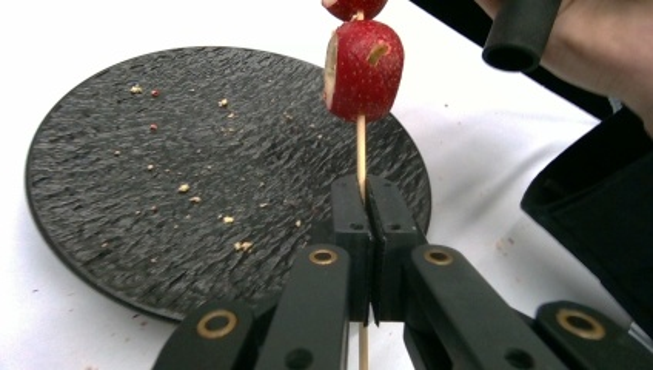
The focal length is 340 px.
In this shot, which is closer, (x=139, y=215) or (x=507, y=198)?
(x=139, y=215)

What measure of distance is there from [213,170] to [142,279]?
0.073 metres

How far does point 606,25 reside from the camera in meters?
0.136

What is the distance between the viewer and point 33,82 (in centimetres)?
20.7

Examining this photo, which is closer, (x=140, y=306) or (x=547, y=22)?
(x=140, y=306)

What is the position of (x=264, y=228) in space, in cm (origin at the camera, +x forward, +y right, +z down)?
(16.7, -3.1, 2.2)

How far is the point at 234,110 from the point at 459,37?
37.1 centimetres

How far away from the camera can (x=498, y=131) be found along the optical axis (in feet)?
1.025

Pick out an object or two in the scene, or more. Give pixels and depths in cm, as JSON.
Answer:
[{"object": "round black plate", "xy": [116, 154], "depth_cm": 16.9}]

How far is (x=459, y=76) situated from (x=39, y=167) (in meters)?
0.376

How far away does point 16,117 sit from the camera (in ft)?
0.611

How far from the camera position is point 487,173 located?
0.265m

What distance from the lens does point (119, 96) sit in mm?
192

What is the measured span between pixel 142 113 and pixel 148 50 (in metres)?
0.098

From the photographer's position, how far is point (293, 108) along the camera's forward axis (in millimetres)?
238

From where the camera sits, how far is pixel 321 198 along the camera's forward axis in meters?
0.191

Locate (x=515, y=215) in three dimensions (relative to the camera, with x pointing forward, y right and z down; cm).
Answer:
(24.0, 13.6, 2.1)

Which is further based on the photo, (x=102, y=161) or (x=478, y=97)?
(x=478, y=97)
